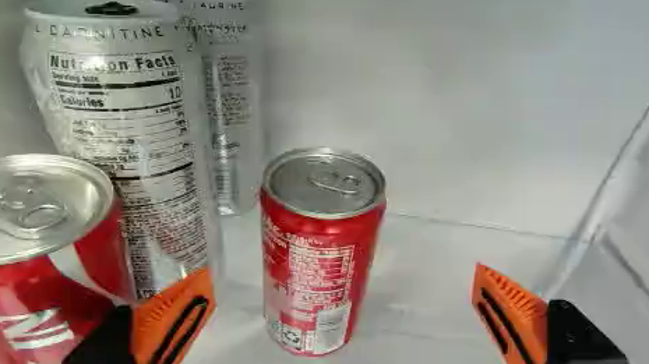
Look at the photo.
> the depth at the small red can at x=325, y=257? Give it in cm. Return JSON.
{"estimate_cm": 14}
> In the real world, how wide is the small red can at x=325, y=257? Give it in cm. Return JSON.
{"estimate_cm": 5}
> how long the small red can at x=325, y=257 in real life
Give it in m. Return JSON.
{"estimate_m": 0.11}
